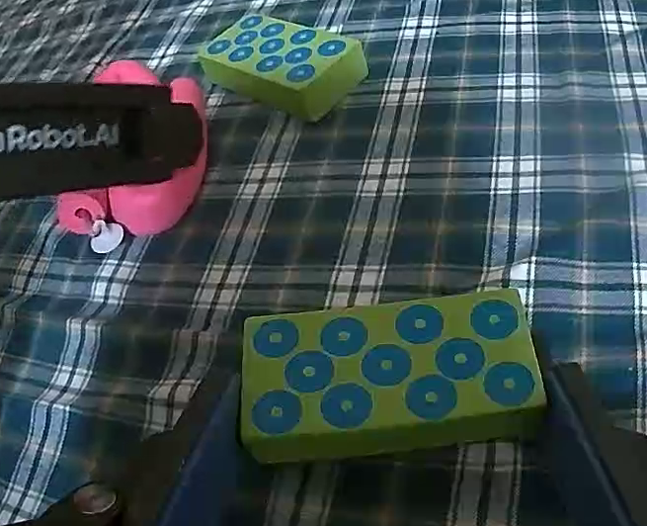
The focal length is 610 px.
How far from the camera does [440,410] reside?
4.32 inches

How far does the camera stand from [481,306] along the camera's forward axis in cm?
12.1

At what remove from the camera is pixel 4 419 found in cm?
15.8

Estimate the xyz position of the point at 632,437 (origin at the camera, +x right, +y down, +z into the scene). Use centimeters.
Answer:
(4.7, 2.8, 8.3)

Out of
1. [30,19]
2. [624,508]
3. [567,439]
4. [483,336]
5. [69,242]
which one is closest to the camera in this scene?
[624,508]

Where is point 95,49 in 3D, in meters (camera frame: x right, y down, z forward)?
(-0.118, -0.104, 0.279)

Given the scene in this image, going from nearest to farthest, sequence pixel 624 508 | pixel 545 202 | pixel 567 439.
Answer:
pixel 624 508 < pixel 567 439 < pixel 545 202

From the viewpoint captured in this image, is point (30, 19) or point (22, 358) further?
point (30, 19)

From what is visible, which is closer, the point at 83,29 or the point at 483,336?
the point at 483,336

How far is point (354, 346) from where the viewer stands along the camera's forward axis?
121 mm

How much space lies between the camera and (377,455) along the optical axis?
12.6 centimetres

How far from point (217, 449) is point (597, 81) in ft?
0.517

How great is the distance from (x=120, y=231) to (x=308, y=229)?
2.26 inches

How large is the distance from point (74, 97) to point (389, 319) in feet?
0.244

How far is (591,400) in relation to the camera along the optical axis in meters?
0.095

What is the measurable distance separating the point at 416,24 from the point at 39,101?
0.539ft

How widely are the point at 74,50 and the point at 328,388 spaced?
9.96 inches

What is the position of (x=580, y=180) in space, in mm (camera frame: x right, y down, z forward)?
(70, -22, 154)

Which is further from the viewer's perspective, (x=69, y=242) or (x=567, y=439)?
(x=69, y=242)

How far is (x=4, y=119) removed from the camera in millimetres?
87

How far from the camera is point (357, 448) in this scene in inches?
4.50

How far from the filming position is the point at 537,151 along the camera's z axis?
16.5 cm
